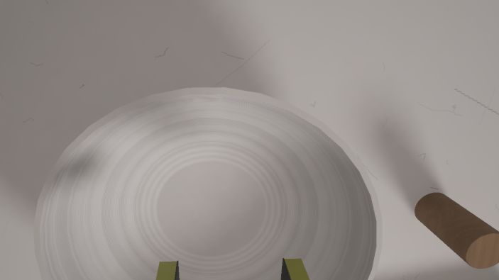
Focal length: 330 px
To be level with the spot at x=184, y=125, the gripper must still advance 0.05 meters.
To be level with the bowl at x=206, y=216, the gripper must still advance 0.06 meters.
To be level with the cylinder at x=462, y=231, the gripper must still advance 0.02 meters.
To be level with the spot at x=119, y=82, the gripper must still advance 0.07 meters.
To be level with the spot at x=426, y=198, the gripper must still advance 0.06 meters.
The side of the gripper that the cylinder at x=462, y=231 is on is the right.
